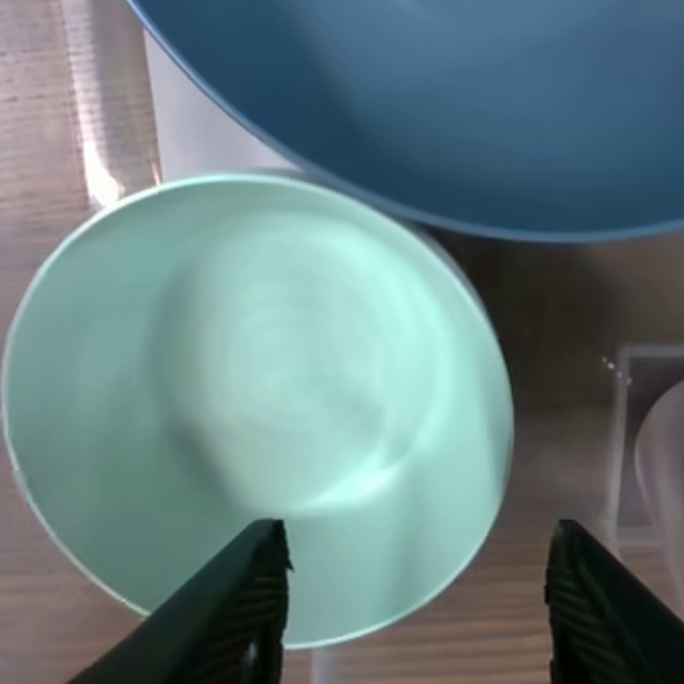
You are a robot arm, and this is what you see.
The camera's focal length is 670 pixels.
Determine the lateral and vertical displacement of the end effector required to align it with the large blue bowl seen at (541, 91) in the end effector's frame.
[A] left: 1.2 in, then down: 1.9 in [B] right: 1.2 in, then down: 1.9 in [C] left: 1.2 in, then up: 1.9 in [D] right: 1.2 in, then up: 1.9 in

[D] right: 1.2 in, then up: 1.9 in

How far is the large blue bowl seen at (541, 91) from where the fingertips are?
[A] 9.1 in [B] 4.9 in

[B] 4.9 in

